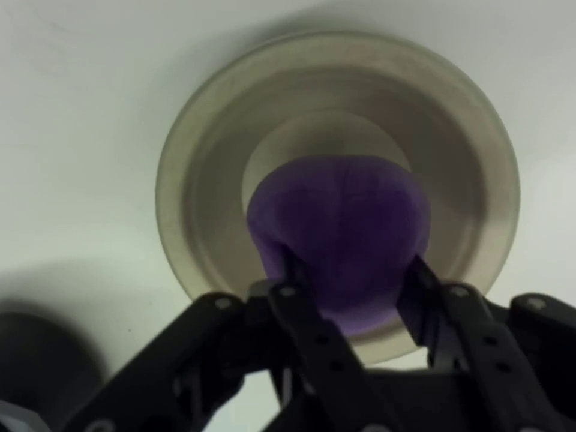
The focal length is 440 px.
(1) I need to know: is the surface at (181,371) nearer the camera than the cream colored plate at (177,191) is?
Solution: yep
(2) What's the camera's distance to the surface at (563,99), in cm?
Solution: Roughly 20.6 centimetres.
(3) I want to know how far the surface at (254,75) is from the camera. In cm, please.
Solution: Around 18.1 centimetres.
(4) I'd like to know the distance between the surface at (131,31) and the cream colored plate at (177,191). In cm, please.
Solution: approx 8.4 centimetres
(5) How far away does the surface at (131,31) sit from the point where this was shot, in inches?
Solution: Its depth is about 8.3 inches.
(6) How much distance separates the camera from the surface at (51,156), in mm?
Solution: It's roughly 238 millimetres from the lens.
